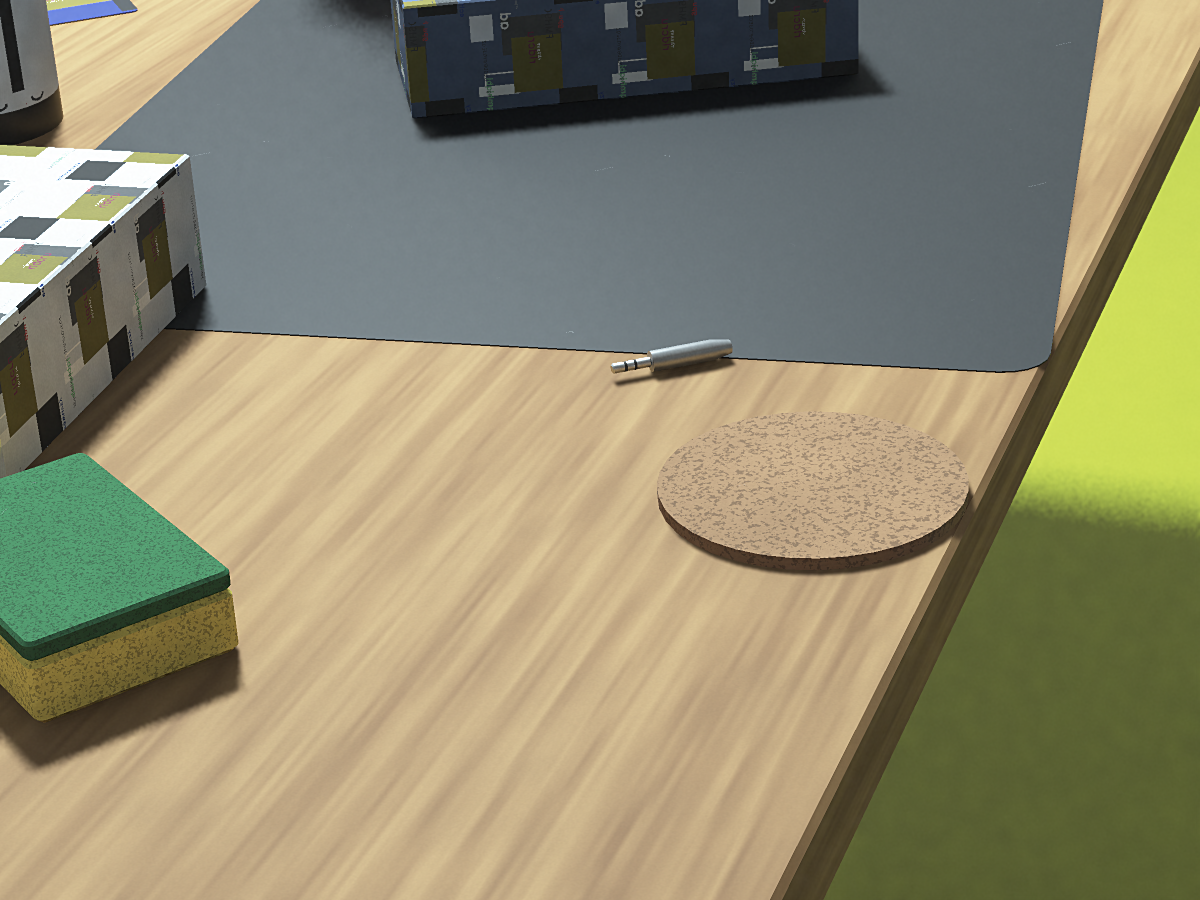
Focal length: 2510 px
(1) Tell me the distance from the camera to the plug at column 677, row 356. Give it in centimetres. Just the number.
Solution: 85.3
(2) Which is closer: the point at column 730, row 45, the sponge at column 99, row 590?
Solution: sponge at column 99, row 590
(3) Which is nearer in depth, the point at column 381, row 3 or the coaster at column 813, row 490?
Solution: coaster at column 813, row 490
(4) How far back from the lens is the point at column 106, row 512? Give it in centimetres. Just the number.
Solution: 72.9
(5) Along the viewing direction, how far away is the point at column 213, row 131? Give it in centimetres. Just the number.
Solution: 109.1
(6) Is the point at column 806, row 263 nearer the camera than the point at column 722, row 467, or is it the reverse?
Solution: point at column 722, row 467
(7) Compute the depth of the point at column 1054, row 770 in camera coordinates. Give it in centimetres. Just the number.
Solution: 181.7
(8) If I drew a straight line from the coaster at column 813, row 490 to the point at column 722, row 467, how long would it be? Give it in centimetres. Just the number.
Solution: 3.2
